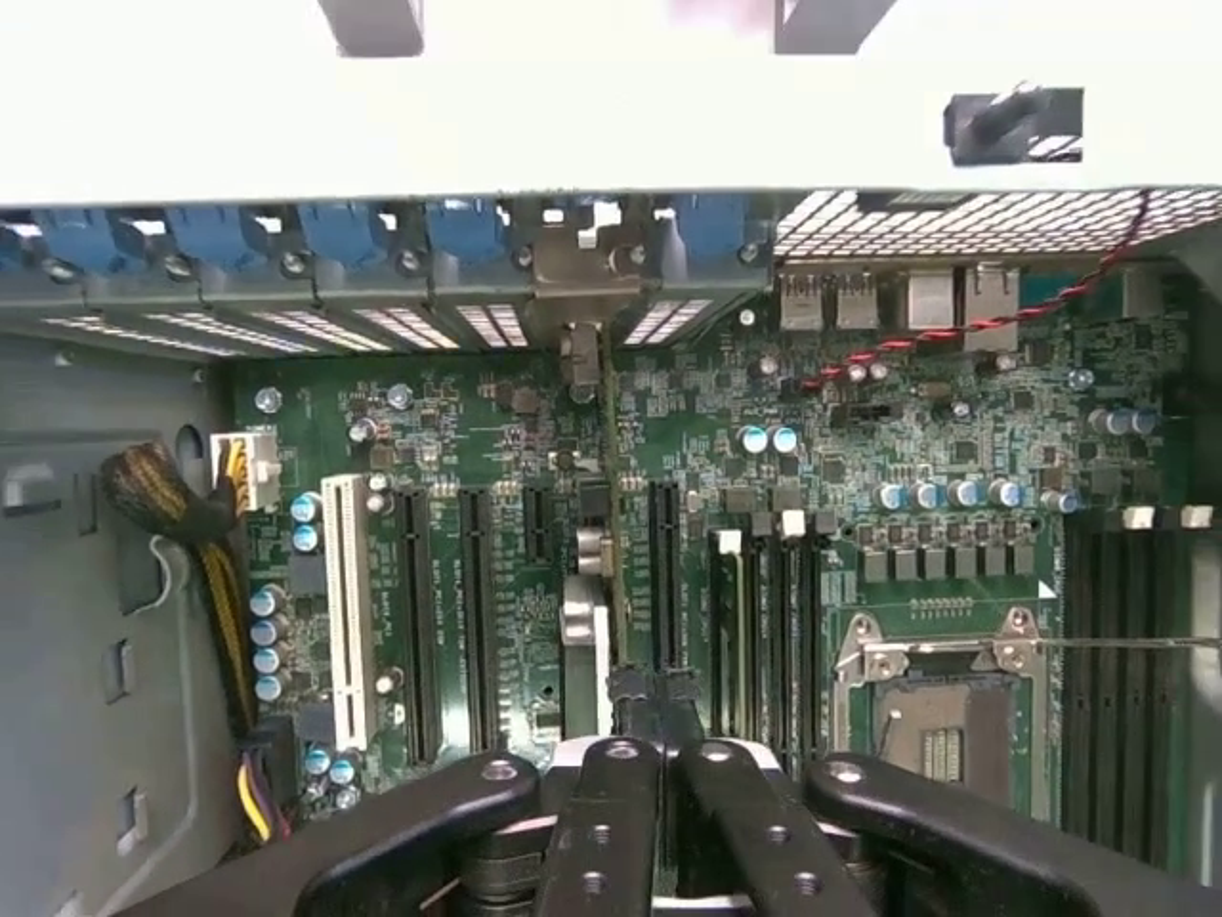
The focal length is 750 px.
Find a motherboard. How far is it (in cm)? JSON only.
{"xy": [837, 545], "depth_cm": 25.4}
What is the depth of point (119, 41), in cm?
9.0
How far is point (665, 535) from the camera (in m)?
0.25
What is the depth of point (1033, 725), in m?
0.26
